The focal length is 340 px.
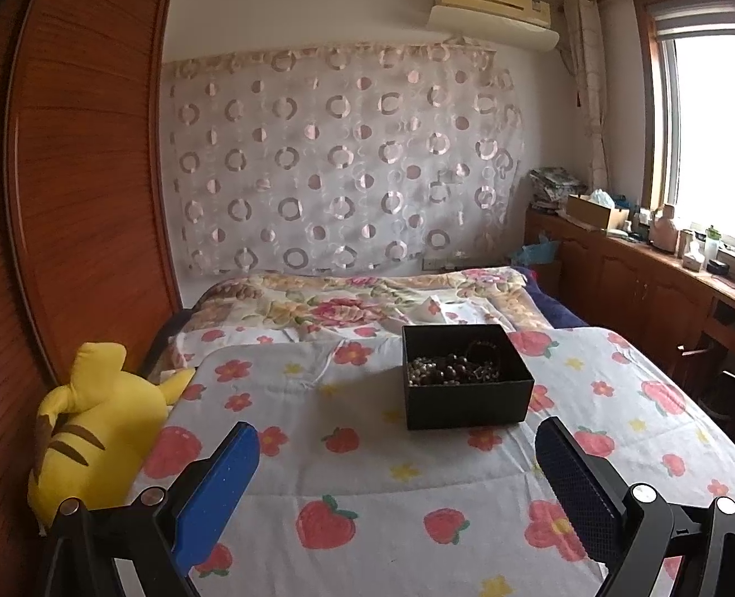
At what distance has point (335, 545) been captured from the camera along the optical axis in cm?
21.0

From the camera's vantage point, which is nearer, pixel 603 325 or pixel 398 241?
pixel 603 325

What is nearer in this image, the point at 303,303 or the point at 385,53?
the point at 303,303

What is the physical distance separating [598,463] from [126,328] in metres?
1.13

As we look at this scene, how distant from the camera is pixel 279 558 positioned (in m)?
0.20

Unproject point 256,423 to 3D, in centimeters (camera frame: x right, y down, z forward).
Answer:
(-12.3, 13.4, 34.3)

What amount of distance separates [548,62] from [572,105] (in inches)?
14.67

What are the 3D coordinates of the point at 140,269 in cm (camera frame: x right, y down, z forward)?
(-76.9, -11.2, 97.2)

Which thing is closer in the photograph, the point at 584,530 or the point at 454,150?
the point at 584,530

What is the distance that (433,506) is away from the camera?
24.0 cm

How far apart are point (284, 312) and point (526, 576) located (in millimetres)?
1119

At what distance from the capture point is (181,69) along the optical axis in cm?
159.3

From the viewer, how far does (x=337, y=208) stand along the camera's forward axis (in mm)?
2078

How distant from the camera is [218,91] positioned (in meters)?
1.70

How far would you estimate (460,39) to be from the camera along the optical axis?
67.05 inches

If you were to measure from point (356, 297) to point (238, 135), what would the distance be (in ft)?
4.40

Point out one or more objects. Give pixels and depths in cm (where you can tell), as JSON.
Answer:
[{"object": "folded floral quilt", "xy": [354, 299], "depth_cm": 133.7}, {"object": "yellow plush toy", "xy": [92, 427]}, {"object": "black open box", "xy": [469, 407], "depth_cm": 31.2}, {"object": "strawberry-print bedspread", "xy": [399, 533], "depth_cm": 21.9}, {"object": "wooden wardrobe", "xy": [81, 170]}]

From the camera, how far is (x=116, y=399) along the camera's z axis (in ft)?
1.63
